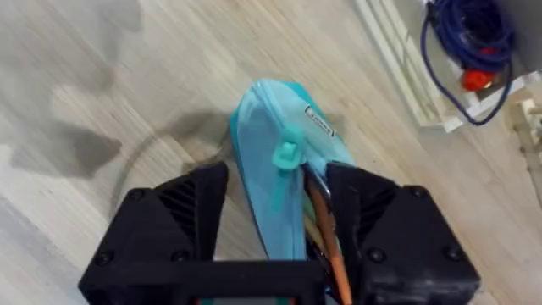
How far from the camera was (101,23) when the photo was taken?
0.892 feet

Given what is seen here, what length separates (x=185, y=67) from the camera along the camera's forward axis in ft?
0.931

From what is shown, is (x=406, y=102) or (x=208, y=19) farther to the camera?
(x=406, y=102)

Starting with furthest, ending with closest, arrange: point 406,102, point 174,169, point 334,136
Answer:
1. point 406,102
2. point 174,169
3. point 334,136

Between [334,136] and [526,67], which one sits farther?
[526,67]

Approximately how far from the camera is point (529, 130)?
0.328m

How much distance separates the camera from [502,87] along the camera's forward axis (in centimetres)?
28.9

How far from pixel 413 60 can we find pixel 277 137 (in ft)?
0.588

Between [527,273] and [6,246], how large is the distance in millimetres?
520

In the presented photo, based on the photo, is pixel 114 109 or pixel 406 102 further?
pixel 406 102

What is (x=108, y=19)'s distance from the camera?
27.3 cm

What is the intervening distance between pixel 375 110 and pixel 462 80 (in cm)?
7.9

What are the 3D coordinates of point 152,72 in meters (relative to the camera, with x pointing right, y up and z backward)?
(-0.111, 0.068, -0.279)

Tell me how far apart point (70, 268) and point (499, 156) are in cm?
44.0

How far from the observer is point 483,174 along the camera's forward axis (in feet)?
1.100

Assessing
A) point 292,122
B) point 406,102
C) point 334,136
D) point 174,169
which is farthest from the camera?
point 406,102

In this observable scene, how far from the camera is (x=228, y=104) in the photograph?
290 mm

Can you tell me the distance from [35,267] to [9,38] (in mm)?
196

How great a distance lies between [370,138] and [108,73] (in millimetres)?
253

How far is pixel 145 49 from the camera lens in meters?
0.278

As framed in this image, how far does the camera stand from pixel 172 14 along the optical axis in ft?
0.923

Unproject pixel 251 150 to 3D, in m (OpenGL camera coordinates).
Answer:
(-0.018, -0.002, -0.250)

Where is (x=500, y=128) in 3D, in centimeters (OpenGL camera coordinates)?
(24.6, 2.2, -33.8)
